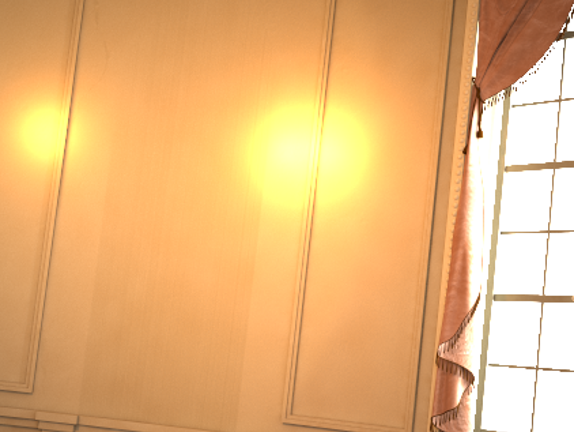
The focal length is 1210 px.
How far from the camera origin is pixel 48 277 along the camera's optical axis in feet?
20.7

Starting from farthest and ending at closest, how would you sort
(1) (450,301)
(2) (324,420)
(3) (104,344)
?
(3) (104,344) → (2) (324,420) → (1) (450,301)

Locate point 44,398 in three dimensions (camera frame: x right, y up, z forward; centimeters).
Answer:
(-125, -94, 621)

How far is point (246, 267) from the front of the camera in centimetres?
613

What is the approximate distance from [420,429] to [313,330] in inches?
29.5

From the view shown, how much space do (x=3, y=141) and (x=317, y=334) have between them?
1.97m

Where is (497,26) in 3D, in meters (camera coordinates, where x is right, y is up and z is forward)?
(0.99, 0.89, 5.68)

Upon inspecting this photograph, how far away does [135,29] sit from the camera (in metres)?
6.46

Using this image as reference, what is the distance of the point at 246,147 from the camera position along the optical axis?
6.24 meters

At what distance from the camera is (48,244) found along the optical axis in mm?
6294

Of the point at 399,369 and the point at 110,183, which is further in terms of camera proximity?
the point at 110,183

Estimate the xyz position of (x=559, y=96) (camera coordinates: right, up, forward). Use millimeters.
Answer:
(1275, 559, 5655)

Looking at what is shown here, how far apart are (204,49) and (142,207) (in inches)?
35.3

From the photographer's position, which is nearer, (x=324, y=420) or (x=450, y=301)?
(x=450, y=301)

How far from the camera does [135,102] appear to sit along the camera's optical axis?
6.40 metres

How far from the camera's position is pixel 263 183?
6177mm

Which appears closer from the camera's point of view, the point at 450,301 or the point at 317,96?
the point at 450,301

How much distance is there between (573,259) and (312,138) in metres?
1.46

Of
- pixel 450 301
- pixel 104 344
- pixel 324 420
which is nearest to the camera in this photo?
pixel 450 301

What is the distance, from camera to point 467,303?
212 inches

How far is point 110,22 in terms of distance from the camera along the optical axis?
6476 millimetres

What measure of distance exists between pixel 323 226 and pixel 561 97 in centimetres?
131

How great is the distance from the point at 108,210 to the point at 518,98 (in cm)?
218
